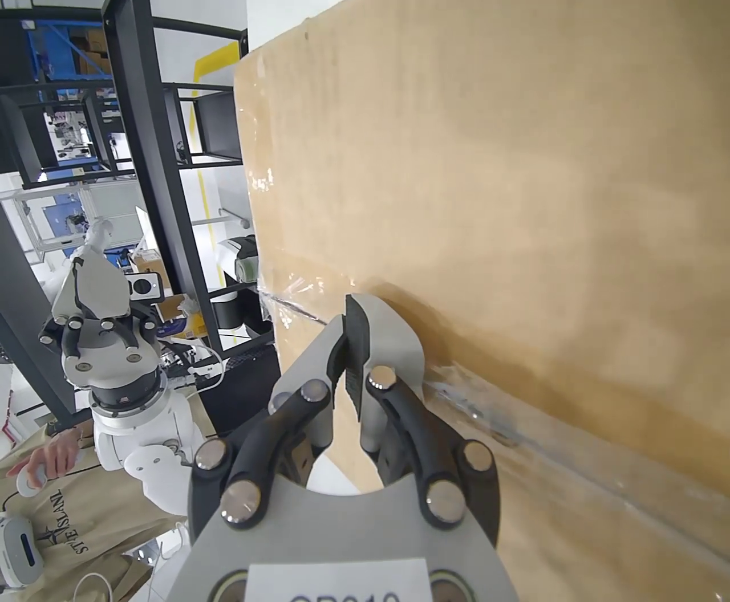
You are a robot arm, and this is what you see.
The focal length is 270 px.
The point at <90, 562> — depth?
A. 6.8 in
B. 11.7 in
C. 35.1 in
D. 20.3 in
D
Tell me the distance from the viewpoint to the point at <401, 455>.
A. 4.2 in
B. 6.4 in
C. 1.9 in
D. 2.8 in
D
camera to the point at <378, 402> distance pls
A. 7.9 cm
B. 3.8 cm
A
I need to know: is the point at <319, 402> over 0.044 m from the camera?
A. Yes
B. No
A
